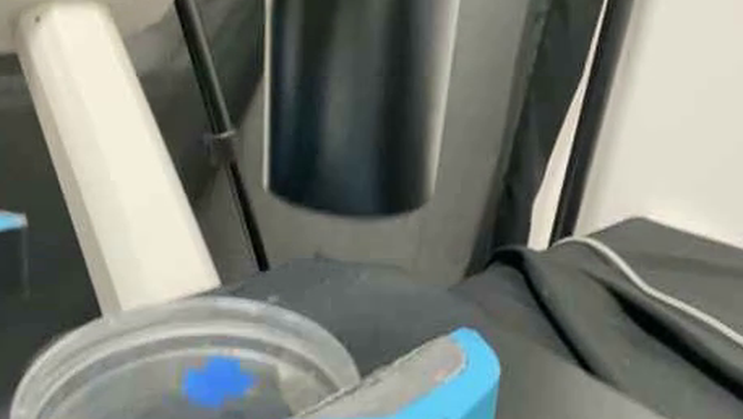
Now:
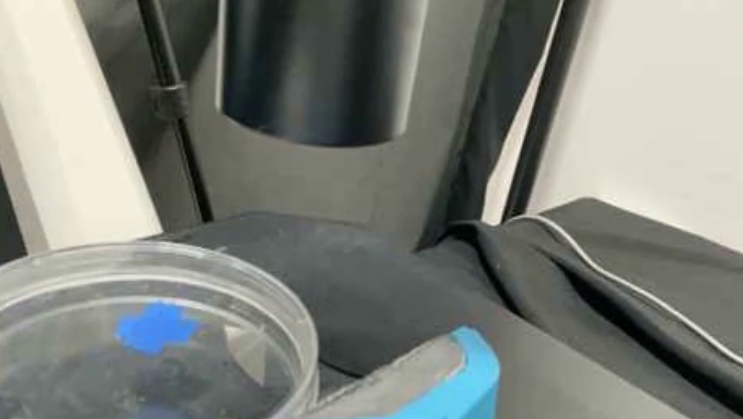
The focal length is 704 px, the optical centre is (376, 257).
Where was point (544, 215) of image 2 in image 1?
[591, 237]
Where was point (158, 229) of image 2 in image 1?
[215, 282]
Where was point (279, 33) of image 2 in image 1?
[316, 128]
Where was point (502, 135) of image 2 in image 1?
[545, 159]
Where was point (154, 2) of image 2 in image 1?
[207, 59]
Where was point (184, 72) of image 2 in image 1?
[234, 116]
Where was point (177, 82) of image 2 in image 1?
[228, 128]
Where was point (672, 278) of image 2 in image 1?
[724, 297]
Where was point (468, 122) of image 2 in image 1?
[510, 146]
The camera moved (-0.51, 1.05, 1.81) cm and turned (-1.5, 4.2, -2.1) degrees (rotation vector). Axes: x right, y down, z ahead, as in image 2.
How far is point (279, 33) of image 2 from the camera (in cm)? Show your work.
Same point in image 1: (316, 128)
Lens distortion: small
Corrected for the turn = (316, 128) rotated by (1.5, -4.2, 2.1) degrees = (268, 105)
Shift in y = 105 − 33 = 72 px
Pixels from centre = 105 − 257 = -152 px
Depth = (focal length × move down − pixels from centre × move ahead) ÷ shift = (704 × 1.05 − (-152) × 1.81) ÷ 72 = (739.2 − (-275.12)) ÷ 72 = 1014.32 ÷ 72 = 14.1 cm
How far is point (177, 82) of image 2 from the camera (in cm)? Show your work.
Same point in image 1: (228, 128)
Lens distortion: small
Corrected for the turn = (228, 128) rotated by (1.5, -4.2, 2.1) degrees = (178, 100)
Shift in y = 100 − 82 = 18 px
Pixels from centre = 100 − 257 = -157 px
Depth = (focal length × move down − pixels from centre × move ahead) ÷ shift = (704 × 1.05 − (-157) × 1.81) ÷ 18 = (739.2 − (-284.17)) ÷ 18 = 1023.37 ÷ 18 = 56.9 cm
